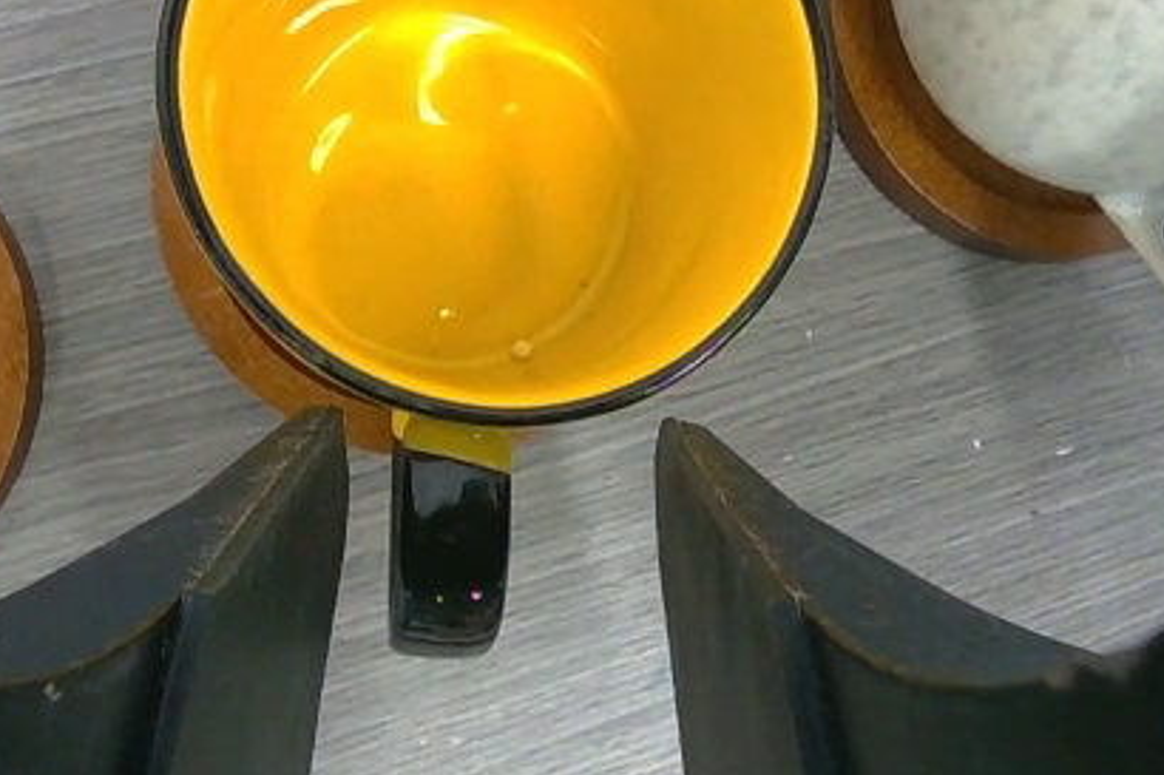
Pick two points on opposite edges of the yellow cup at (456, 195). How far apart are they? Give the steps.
Actual size ≈ 8.4 cm
Edges: (239, 300), (820, 21)
Size in pixels = √((820 - 239)² + (300 - 21)²) = 645 px
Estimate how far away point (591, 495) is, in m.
0.234
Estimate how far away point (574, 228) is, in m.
0.213
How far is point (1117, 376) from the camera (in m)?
0.254
